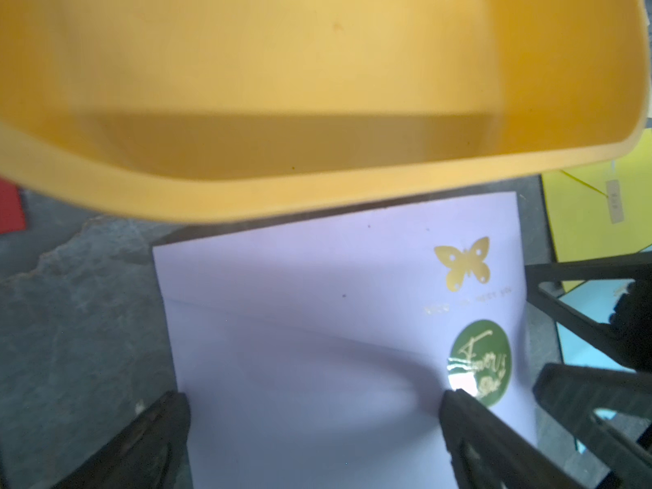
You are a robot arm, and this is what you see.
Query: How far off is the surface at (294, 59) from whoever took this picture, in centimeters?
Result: 11.8 cm
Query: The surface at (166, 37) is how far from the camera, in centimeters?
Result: 9.6 cm
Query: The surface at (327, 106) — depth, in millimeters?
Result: 125 mm
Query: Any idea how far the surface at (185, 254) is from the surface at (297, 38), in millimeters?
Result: 98 mm
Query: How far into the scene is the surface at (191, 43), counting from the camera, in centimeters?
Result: 10.0 cm
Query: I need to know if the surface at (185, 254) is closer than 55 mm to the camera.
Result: nope
